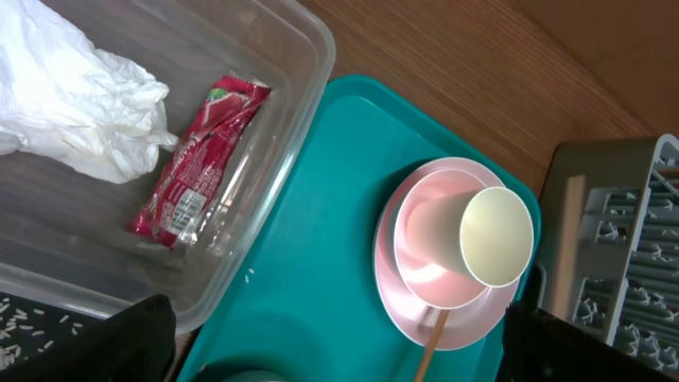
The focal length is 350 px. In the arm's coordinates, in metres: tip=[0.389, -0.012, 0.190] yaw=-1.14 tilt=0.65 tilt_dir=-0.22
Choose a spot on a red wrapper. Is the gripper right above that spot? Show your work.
Red wrapper: pixel (189, 180)
Spot straight below the gripper: (236, 243)
Offset right in the picture ≈ -0.036 m
Offset up in the picture ≈ 0.047 m
Picture right, in the arm's axes = (cos(yaw), sin(yaw)) = (cos(-1.14), sin(-1.14)) = (0.418, -0.909)
Picture up, in the arm's axes = (-sin(yaw), cos(yaw)) = (0.909, 0.418)
Move = offset right × picture right + offset up × picture up = -0.036 × (0.418, -0.909) + 0.047 × (0.909, 0.418) = (0.028, 0.052) m
Goal = tip + move = (0.389, -0.012) + (0.028, 0.052) = (0.417, 0.040) m
Length of the move = √(0.028² + 0.052²) = 0.059 m
Lined up (within 0.02 m)? 0.059 ≥ 0.02, so no
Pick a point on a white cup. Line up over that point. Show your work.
White cup: pixel (468, 227)
Spot straight below the gripper: (236, 243)
Offset right in the picture ≈ 0.150 m
Offset up in the picture ≈ 0.017 m
Picture right, in the arm's axes = (cos(yaw), sin(yaw)) = (cos(-1.14), sin(-1.14)) = (0.418, -0.909)
Picture up, in the arm's axes = (-sin(yaw), cos(yaw)) = (0.909, 0.418)
Move = offset right × picture right + offset up × picture up = 0.150 × (0.418, -0.909) + 0.017 × (0.909, 0.418) = (0.078, -0.129) m
Goal = tip + move = (0.389, -0.012) + (0.078, -0.129) = (0.467, -0.141) m
Length of the move = √(0.078² + (-0.129)²) = 0.151 m
Lined up before the move (within 0.02 m)? 0.151 ≥ 0.02, so no
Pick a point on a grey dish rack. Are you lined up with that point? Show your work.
Grey dish rack: pixel (621, 304)
Spot straight below the gripper: (236, 243)
Offset right in the picture ≈ 0.325 m
Offset up in the picture ≈ -0.055 m
Picture right, in the arm's axes = (cos(yaw), sin(yaw)) = (cos(-1.14), sin(-1.14)) = (0.418, -0.909)
Picture up, in the arm's axes = (-sin(yaw), cos(yaw)) = (0.909, 0.418)
Move = offset right × picture right + offset up × picture up = 0.325 × (0.418, -0.909) + (-0.055) × (0.909, 0.418) = (0.086, -0.318) m
Goal = tip + move = (0.389, -0.012) + (0.086, -0.318) = (0.475, -0.330) m
Length of the move = √(0.086² + (-0.318)²) = 0.329 m
Lined up (within 0.02 m)? 0.329 ≥ 0.02, so no
